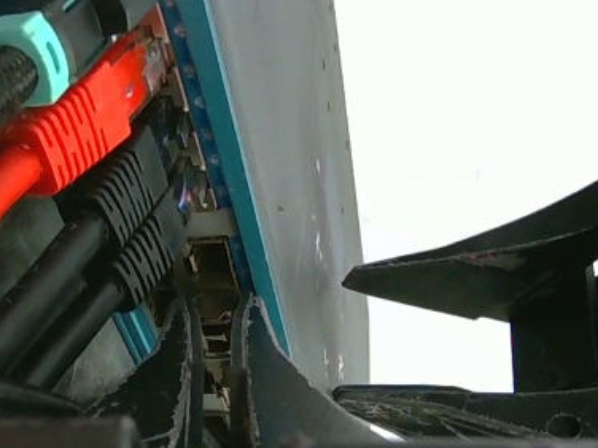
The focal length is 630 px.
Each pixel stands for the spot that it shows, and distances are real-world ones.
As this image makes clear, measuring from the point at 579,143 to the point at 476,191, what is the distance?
0.11 meters

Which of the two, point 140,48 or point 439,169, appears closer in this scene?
point 140,48

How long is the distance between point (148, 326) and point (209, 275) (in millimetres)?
26

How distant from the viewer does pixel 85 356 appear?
0.452 ft

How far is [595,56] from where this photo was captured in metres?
0.65

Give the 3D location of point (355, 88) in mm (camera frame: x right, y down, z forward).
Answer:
(58, -145, 676)

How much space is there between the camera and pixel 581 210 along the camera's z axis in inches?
9.38

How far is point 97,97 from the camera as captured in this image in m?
0.09

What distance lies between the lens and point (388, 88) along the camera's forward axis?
0.67m

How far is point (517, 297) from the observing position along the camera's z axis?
10.56 inches

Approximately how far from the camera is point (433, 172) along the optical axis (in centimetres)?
70.0

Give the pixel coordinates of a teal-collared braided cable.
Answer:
(19, 46)

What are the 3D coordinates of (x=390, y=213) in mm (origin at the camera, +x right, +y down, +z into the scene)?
(101, -11, 719)

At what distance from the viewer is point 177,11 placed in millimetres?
107

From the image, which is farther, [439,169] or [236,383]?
[439,169]

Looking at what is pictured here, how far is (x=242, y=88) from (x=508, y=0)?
58.6 centimetres

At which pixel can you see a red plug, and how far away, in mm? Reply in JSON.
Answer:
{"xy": [83, 127], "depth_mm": 90}

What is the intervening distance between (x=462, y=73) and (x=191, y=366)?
619 mm

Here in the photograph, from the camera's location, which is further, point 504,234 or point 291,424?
point 504,234
